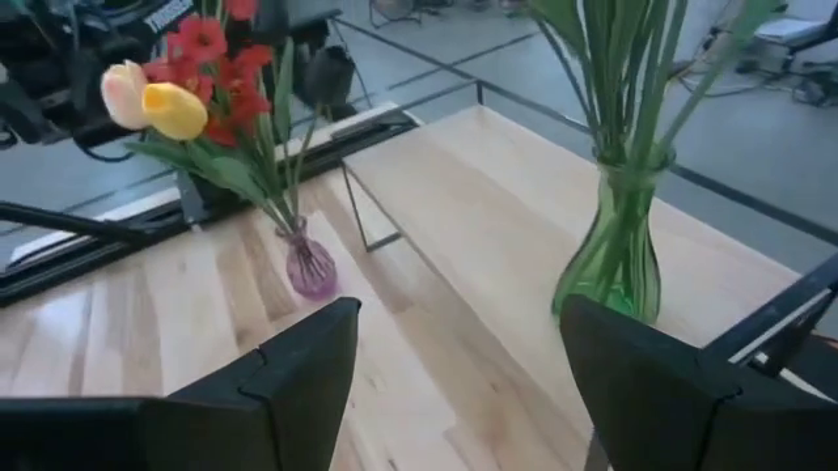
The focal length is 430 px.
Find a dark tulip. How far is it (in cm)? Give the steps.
Pixel: (330, 71)
Endpoints: (322, 104), (335, 46)
Span in the image = √((335 − 322)² + (104 − 46)²) = 59 px
Real span ≈ 4.2 cm
Distance = focal length × real span ÷ span in the image = 430 × 4.2 ÷ 59 = 30.6 cm
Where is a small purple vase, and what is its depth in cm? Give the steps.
Pixel: (309, 262)
Endpoints: (288, 276), (326, 250)
Span in the image = √((326 − 288)² + (276 − 250)²) = 46 px
Real span ≈ 5.5 cm
Distance = focal length × real span ÷ span in the image = 430 × 5.5 ÷ 46 = 51.4 cm
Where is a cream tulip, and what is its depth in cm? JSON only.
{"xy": [123, 77], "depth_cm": 30.5}
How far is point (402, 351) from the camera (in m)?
0.464
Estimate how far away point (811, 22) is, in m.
2.468
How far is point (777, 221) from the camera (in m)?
1.668
